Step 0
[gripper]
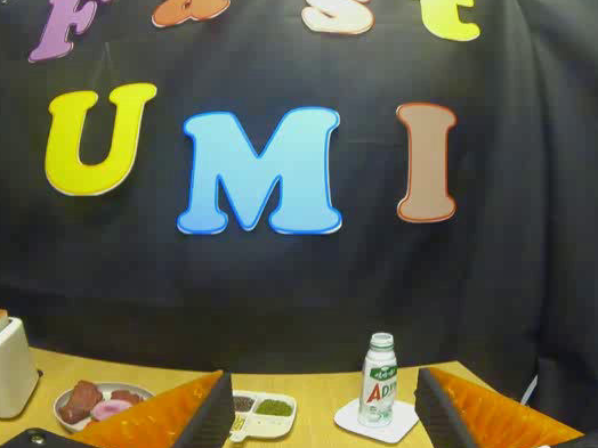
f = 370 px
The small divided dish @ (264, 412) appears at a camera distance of 22 in.
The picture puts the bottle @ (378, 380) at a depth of 20 in.
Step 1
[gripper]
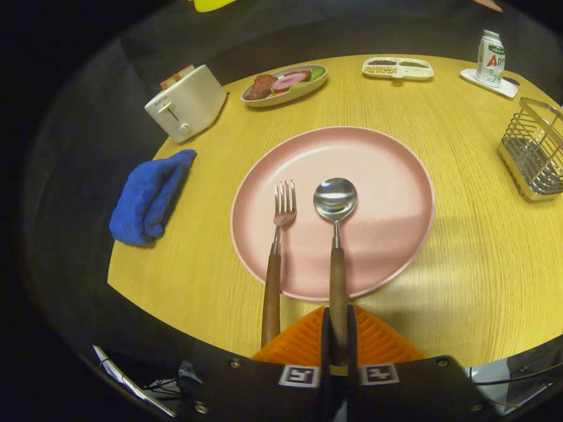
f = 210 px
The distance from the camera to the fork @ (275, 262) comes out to 7 in.
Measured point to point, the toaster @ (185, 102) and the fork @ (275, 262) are 16 in apart.
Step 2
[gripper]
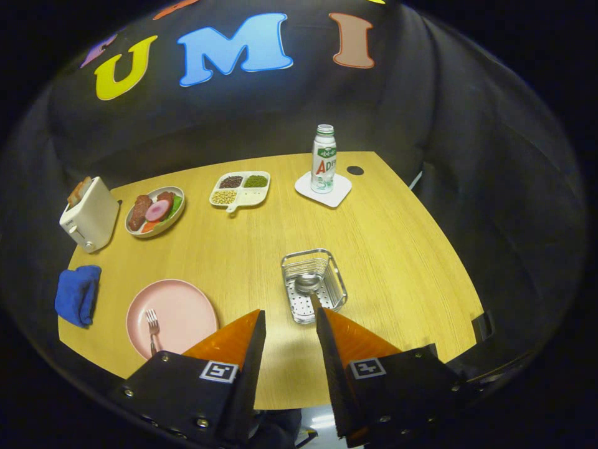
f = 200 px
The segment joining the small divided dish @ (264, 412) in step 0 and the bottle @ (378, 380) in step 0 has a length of 8 in.
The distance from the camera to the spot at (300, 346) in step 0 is 29 in.
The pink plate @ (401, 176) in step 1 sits 8 in from the camera.
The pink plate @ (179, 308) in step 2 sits 11 in from the camera.
